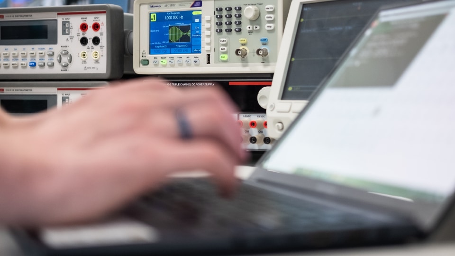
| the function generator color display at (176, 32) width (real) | 85 millimeters |
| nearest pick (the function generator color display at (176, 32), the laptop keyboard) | The laptop keyboard |
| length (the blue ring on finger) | 21 millimeters |
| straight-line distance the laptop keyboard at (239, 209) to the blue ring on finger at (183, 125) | 70 millimeters |
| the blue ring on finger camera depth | 537 millimeters |
